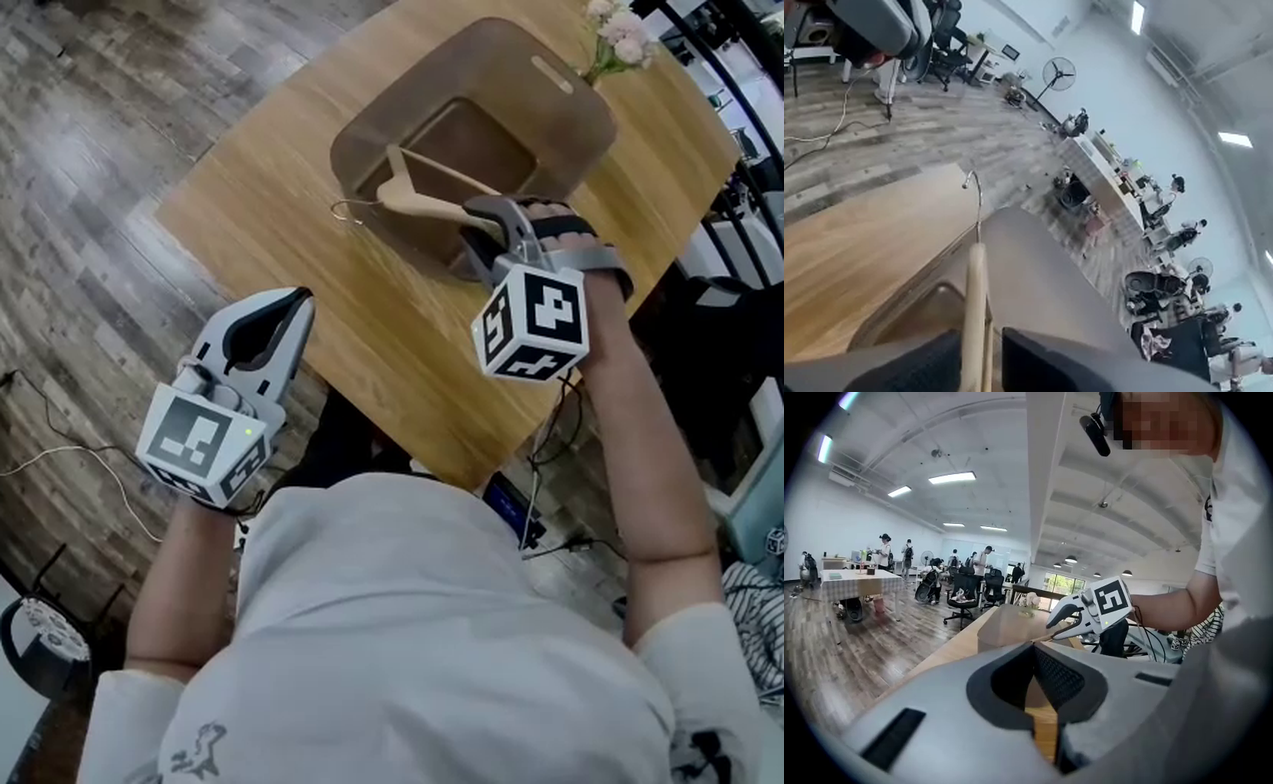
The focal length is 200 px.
**Estimate the camera's range to pixel (855,273).
a) 0.5ft
b) 0.8ft
c) 0.2ft
d) 0.3ft**
b)

**Give me the range from the camera to pixel (1008,186).
a) 30.7ft
b) 7.1ft
c) 14.8ft**
b)

**Which is more close to camera, pixel (1074,241) or pixel (812,120)?
a) pixel (1074,241)
b) pixel (812,120)**
b)

